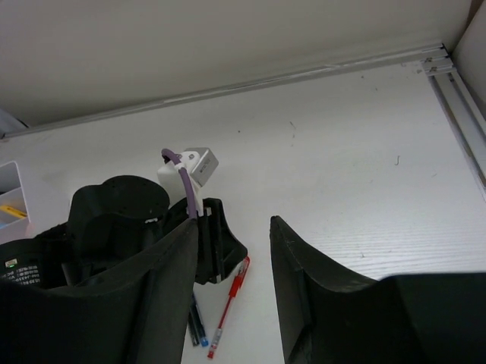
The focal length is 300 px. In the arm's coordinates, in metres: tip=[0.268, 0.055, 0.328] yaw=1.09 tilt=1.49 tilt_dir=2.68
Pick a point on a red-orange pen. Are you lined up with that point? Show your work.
Red-orange pen: at (237, 284)
Going straight down, the gripper lands at: (302, 328)
Error right in the image ≈ -0.087 m
Error up in the image ≈ 0.064 m
Image right, in the arm's axes = (cos(yaw), sin(yaw)) = (cos(1.09), sin(1.09)) = (0.462, 0.887)
Image up, in the arm's axes = (-sin(yaw), cos(yaw)) = (-0.887, 0.462)
Move = error right · image right + error up · image up = -0.087 · (0.462, 0.887) + 0.064 · (-0.887, 0.462) = (-0.097, -0.048) m
Goal = tip + move = (0.268, 0.055) + (-0.097, -0.048) = (0.171, 0.007) m
Distance to move = √((-0.097)² + (-0.048)²) = 0.108 m
Lined up (within 0.02 m)? 0.108 ≥ 0.02, so no
